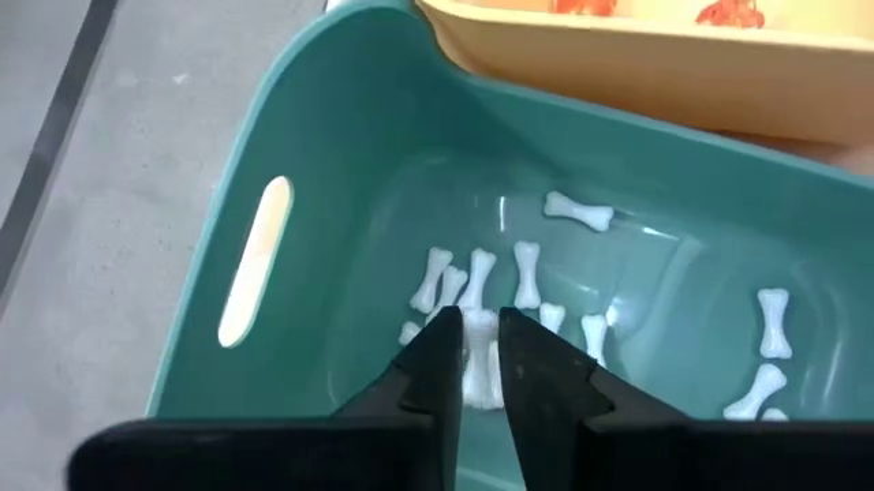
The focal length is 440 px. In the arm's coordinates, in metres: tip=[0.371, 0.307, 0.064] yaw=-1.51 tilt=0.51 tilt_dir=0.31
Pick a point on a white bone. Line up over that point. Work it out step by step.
White bone: at (477, 334)
Going straight down, the gripper lands at: (489, 322)
Gap right in the picture: about -0.004 m
Gap up in the picture: about -0.005 m
Picture right, in the arm's axes = (cos(yaw), sin(yaw)) = (cos(-1.51), sin(-1.51)) = (0.061, -0.998)
Picture up, in the arm's axes = (-sin(yaw), cos(yaw)) = (0.998, 0.061)
Move = gap right * picture right + gap up * picture up = -0.004 * (0.061, -0.998) + (-0.005) * (0.998, 0.061) = (-0.005, 0.004) m
New position = tip + move = (0.371, 0.307) + (-0.005, 0.004) = (0.366, 0.311) m
Distance to move = sqrt((-0.005)^2 + 0.004^2) = 0.006 m
Lined up before moving (within 0.02 m)? 0.006 < 0.02, so yes
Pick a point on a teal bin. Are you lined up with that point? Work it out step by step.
Teal bin: at (342, 162)
Going straight down, the gripper lands at: (489, 322)
Gap right in the picture: about -0.044 m
Gap up in the picture: about 0.050 m
Picture right, in the arm's axes = (cos(yaw), sin(yaw)) = (cos(-1.51), sin(-1.51)) = (0.061, -0.998)
Picture up, in the arm's axes = (-sin(yaw), cos(yaw)) = (0.998, 0.061)
Move = gap right * picture right + gap up * picture up = -0.044 * (0.061, -0.998) + 0.050 * (0.998, 0.061) = (0.047, 0.047) m
New position = tip + move = (0.371, 0.307) + (0.047, 0.047) = (0.418, 0.354) m
Distance to move = sqrt(0.047^2 + 0.047^2) = 0.066 m
Lined up (within 0.02 m)? 0.066 >= 0.02, so no
